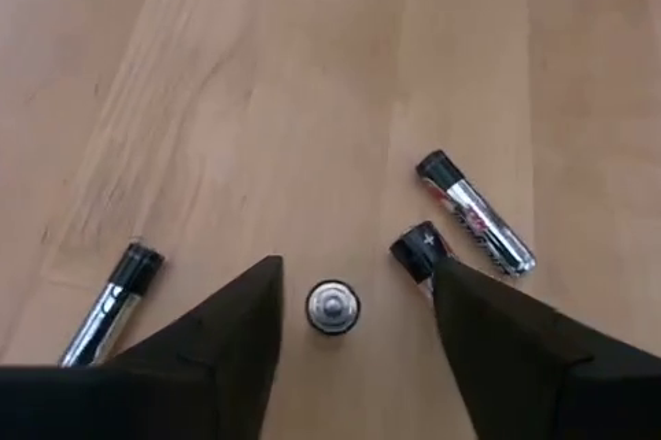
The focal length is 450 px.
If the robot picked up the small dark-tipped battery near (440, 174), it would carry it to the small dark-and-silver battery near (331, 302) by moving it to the left in the frame.
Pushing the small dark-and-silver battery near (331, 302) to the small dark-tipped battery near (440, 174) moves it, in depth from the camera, farther
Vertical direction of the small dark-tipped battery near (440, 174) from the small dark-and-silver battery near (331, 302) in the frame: up
